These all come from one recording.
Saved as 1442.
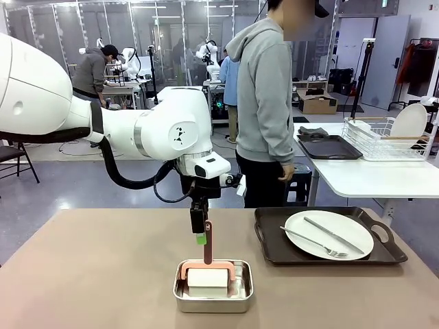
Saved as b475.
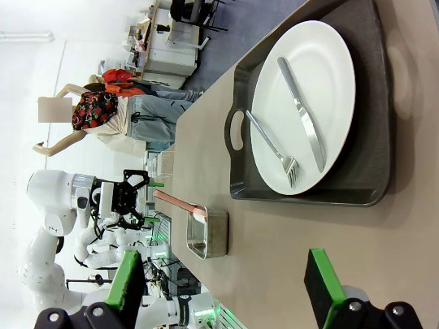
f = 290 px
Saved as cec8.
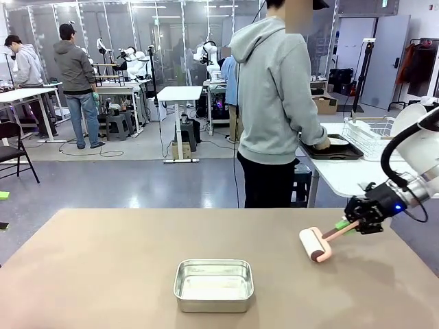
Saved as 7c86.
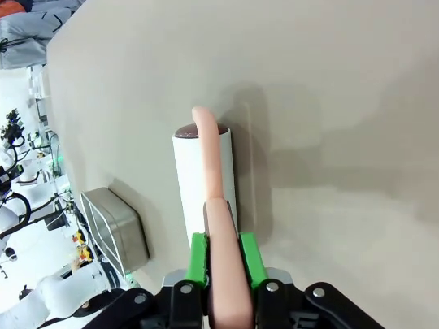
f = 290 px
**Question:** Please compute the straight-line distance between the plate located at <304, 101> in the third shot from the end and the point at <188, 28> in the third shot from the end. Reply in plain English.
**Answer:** The actual distance between the plate located at <304, 101> in the third shot from the end and the point at <188, 28> in the third shot from the end is close to 4033 mm.

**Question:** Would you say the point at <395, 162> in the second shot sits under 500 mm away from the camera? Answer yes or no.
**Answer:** Yes.

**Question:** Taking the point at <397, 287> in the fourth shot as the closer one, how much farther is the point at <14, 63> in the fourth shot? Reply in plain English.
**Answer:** From the viewpoint, the point at <14, 63> in the fourth shot is farther than the point at <397, 287> in the fourth shot by approximately 1066 mm.

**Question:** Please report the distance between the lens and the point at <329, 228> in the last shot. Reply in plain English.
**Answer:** The distance between the camera and the point at <329, 228> in the last shot comes out to 189 mm.

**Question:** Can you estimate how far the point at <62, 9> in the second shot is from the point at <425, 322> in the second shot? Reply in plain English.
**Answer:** The estimated distance from the point at <62, 9> in the second shot to the point at <425, 322> in the second shot is 5251 mm.

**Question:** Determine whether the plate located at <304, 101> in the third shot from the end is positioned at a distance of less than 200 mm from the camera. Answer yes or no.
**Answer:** No.

